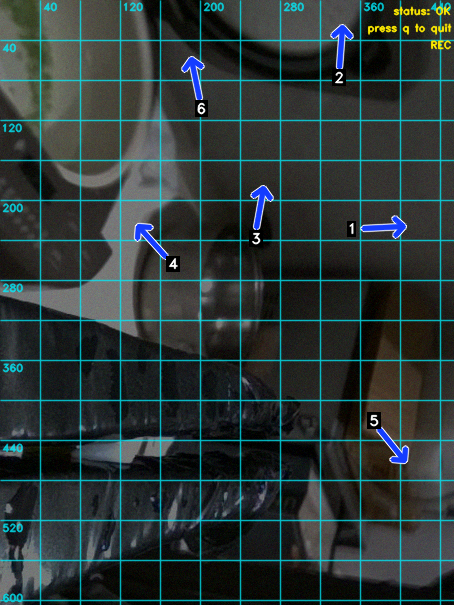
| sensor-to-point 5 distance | 1103 millimeters |
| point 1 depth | 1163 millimeters |
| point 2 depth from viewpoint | 625 millimeters |
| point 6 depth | 1009 millimeters |
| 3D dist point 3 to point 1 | 245 millimeters |
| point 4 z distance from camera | 1042 millimeters |
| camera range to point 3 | 1187 millimeters |
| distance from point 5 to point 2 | 720 millimeters |
